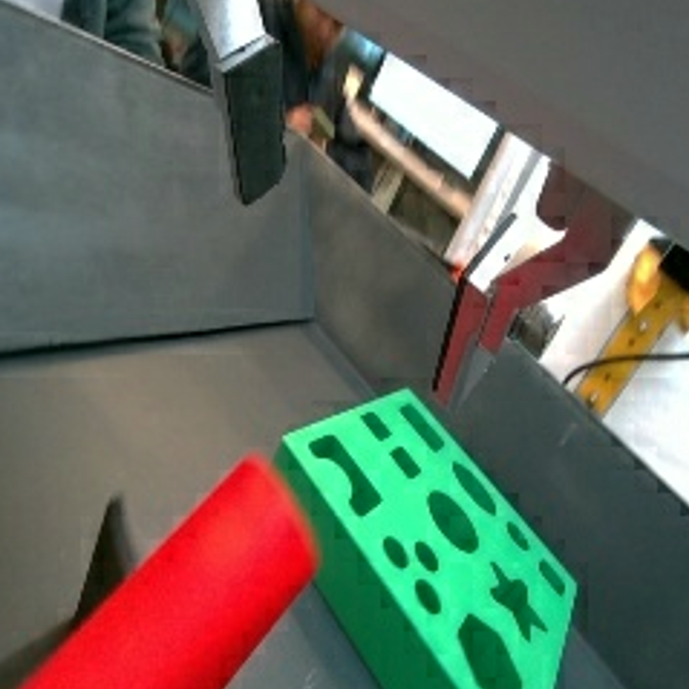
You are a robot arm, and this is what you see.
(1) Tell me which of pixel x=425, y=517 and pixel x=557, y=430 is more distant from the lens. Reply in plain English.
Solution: Between pixel x=557, y=430 and pixel x=425, y=517, the one that lies farther from the camera is pixel x=557, y=430.
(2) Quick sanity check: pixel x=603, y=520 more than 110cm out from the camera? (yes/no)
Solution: No
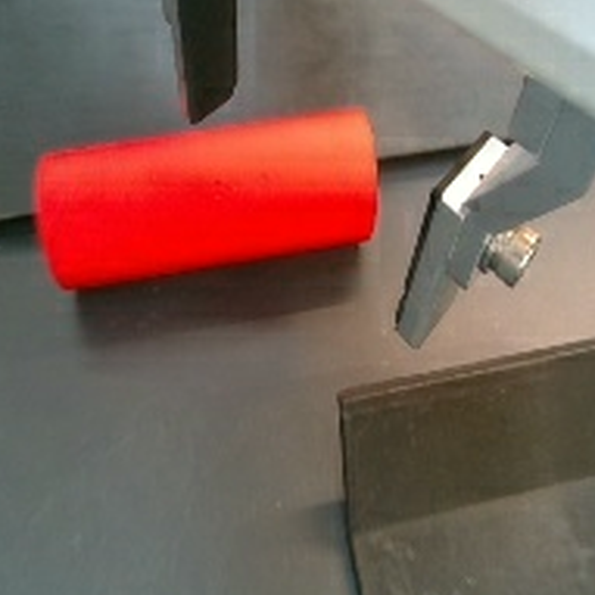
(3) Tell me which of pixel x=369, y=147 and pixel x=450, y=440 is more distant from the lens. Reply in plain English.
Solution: Between pixel x=450, y=440 and pixel x=369, y=147, the one that lies farther from the camera is pixel x=369, y=147.
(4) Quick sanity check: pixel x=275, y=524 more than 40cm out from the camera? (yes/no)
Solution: No
